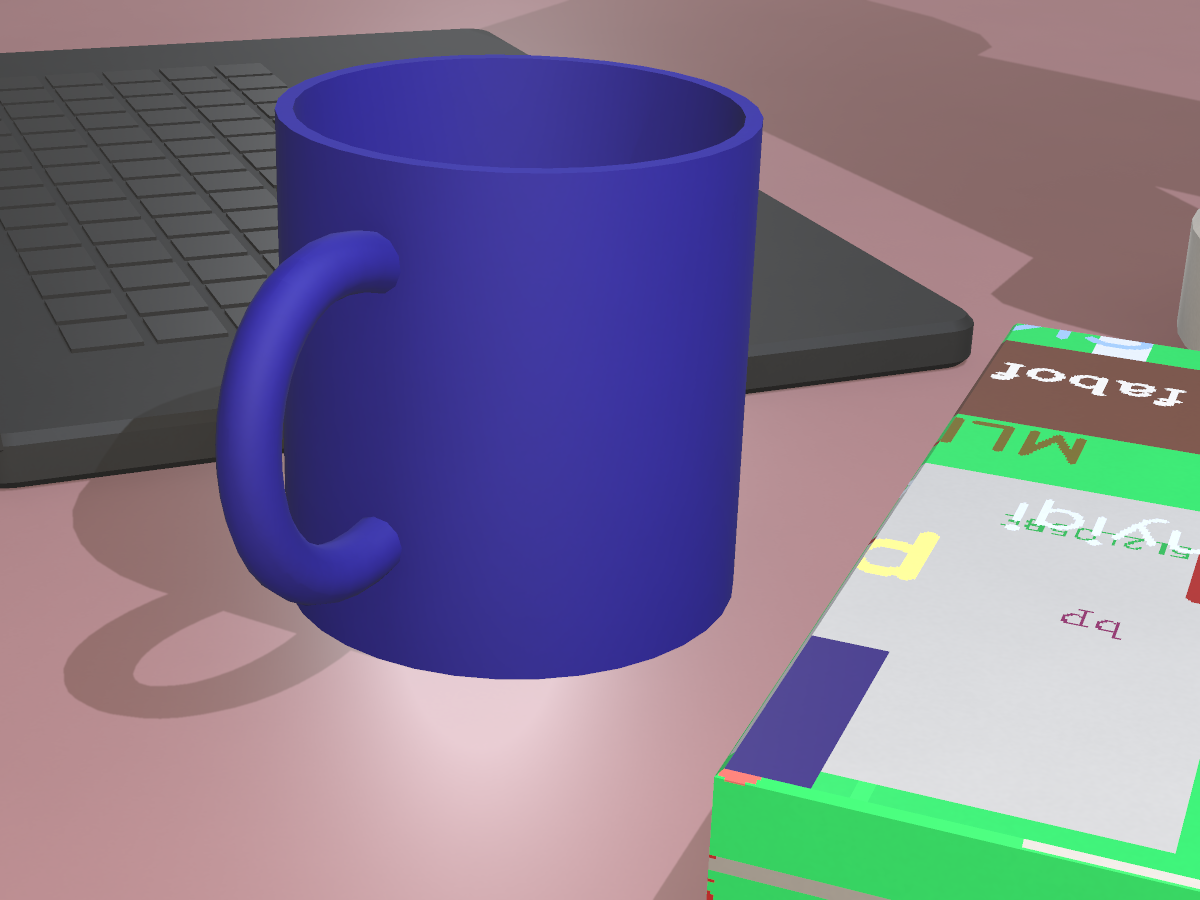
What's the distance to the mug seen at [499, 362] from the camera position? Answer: 13.2 in
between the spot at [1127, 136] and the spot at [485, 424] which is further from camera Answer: the spot at [1127, 136]
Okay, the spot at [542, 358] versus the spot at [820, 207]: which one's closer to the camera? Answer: the spot at [542, 358]
